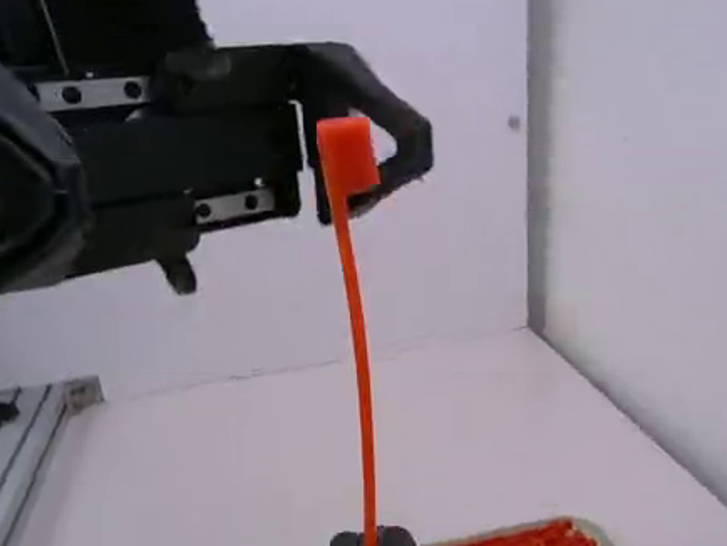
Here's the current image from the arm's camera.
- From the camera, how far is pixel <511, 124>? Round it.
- Approximately 90 centimetres.
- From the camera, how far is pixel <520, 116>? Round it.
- Approximately 90 centimetres.
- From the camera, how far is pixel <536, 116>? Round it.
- Approximately 91 centimetres.
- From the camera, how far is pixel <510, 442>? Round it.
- Approximately 71 centimetres.
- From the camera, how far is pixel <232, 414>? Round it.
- Approximately 83 centimetres.
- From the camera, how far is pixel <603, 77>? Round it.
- Approximately 77 centimetres.
